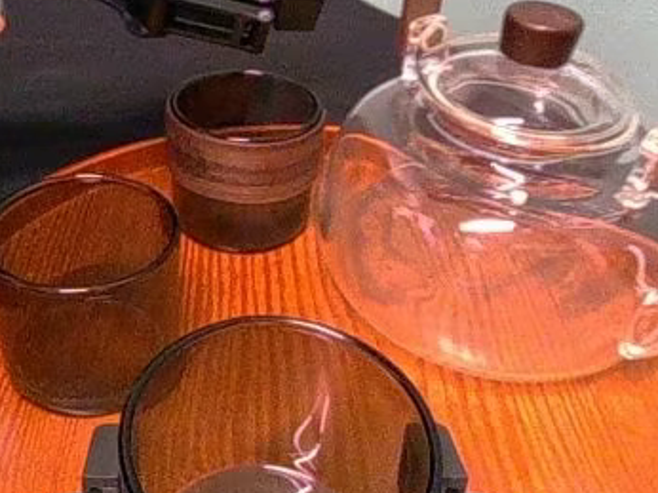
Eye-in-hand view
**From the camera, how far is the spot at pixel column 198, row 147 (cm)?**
Approximately 31.4 centimetres

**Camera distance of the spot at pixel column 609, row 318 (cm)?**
Approximately 26.9 centimetres

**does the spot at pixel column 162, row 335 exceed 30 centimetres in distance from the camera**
No

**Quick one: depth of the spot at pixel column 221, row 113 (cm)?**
Approximately 36.0 centimetres

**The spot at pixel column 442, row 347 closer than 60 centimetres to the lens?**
Yes

